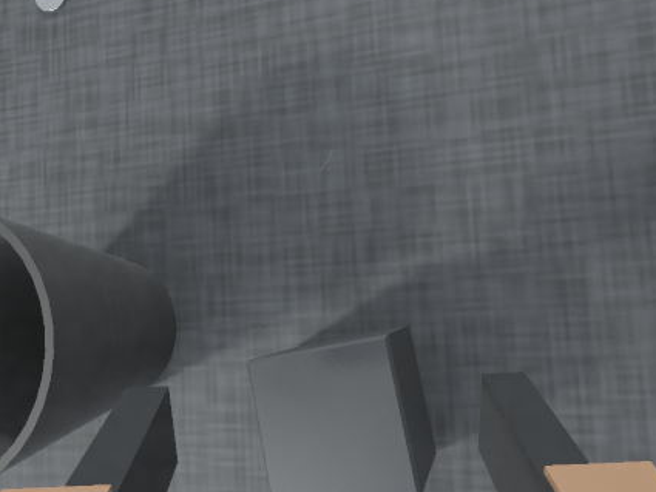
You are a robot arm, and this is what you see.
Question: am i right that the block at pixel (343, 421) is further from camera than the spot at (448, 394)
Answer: no

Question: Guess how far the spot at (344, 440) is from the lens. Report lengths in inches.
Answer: Estimated at 7 inches.

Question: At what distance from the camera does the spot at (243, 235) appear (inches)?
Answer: That's 10 inches.

